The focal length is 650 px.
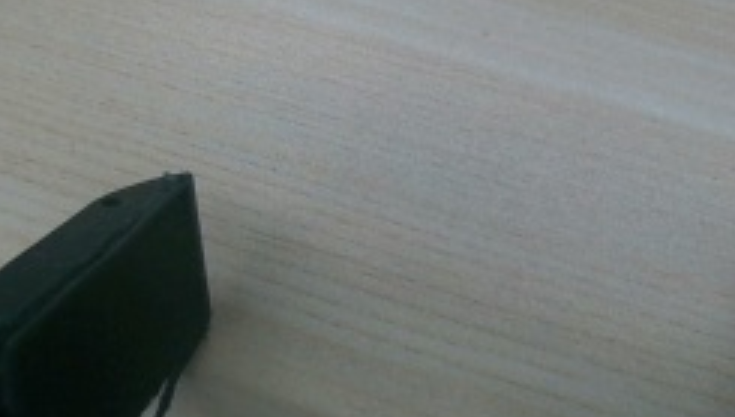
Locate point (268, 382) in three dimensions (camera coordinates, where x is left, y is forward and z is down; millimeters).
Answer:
(14, 99, 25)

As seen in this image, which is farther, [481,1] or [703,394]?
[481,1]

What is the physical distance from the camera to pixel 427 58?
4.60 inches

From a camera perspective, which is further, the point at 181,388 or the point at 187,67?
the point at 187,67

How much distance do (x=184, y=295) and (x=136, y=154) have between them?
4.5 centimetres

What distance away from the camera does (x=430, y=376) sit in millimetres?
96

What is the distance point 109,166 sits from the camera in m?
0.116

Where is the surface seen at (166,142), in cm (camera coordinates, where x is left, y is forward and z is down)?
(3.4, 11.7, -1.2)

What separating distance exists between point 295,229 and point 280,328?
16mm

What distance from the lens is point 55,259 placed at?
0.206ft

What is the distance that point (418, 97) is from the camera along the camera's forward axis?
11.4cm

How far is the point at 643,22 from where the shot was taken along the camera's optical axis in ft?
0.375

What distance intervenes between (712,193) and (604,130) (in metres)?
0.020

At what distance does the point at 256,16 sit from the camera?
4.92 inches

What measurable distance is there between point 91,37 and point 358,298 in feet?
0.237

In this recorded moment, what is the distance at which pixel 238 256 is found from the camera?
4.23 inches

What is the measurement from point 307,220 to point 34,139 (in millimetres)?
51

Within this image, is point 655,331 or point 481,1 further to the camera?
point 481,1

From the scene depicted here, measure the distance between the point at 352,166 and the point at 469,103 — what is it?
0.91 inches

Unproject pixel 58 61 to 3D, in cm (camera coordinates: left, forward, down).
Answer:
(5.6, 12.6, -2.7)

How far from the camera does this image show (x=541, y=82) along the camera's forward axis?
11.2 centimetres
